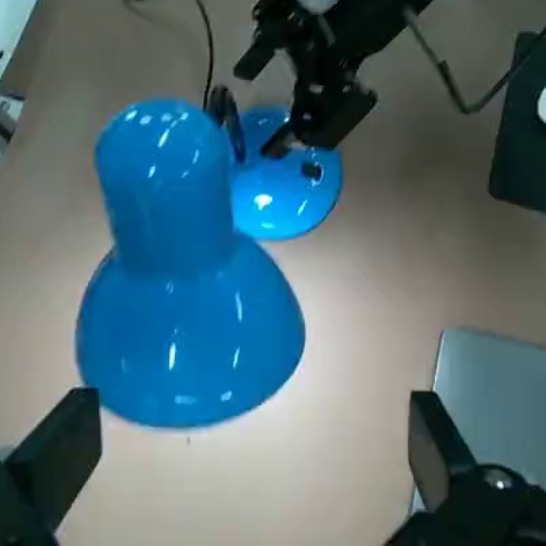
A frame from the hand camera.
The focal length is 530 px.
To line up with the blue lampshade at (191, 332), the gripper must shift left.
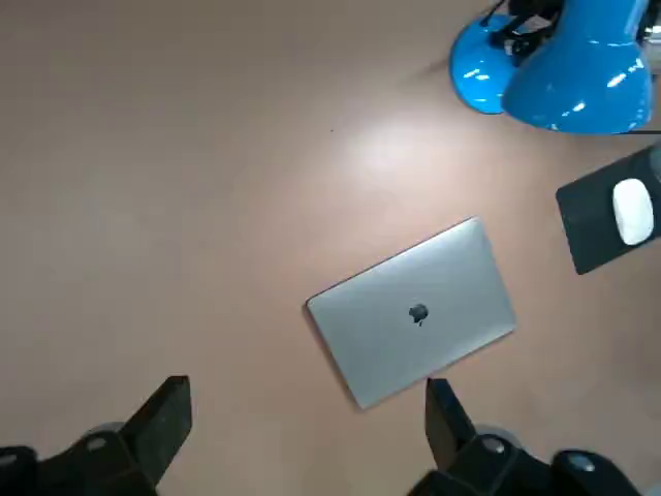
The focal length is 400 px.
To line up with the blue lampshade at (586, 83), the gripper must shift right.
